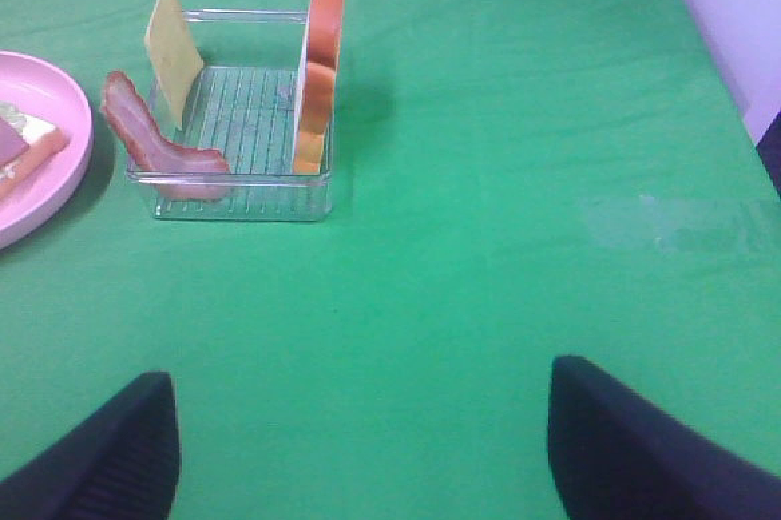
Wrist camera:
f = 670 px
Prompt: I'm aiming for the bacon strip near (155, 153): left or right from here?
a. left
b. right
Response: a

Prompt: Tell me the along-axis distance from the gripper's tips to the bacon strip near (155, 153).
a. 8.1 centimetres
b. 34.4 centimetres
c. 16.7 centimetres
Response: b

